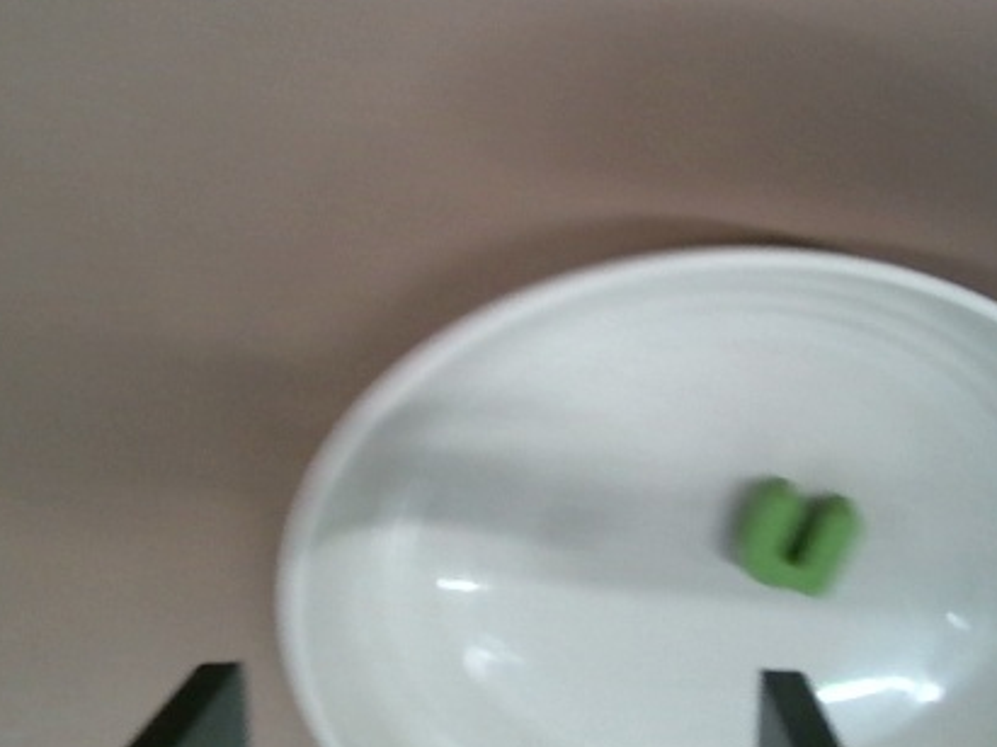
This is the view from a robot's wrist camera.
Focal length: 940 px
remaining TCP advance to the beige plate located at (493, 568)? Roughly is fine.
0.06 m
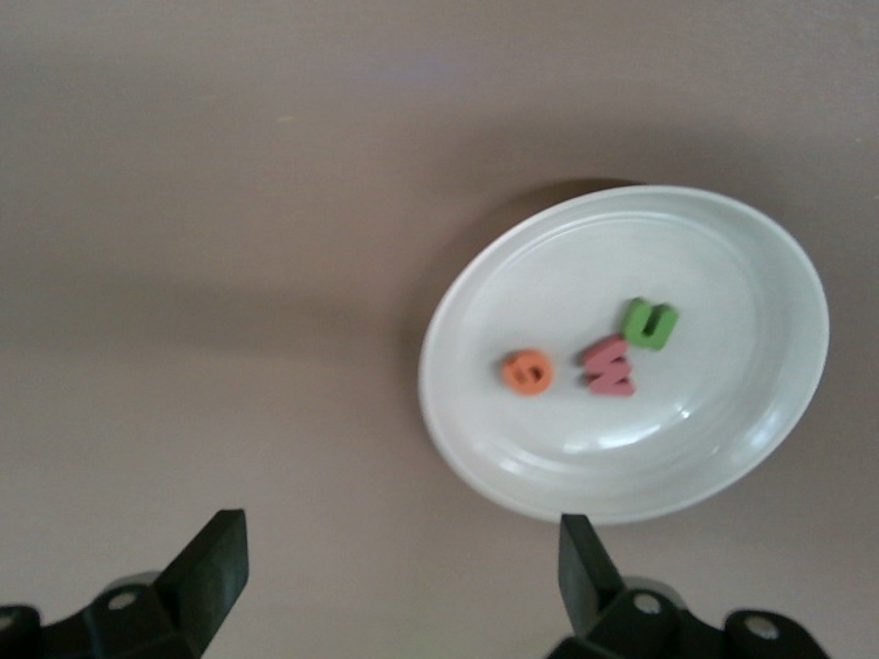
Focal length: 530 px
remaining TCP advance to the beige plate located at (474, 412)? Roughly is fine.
0.13 m
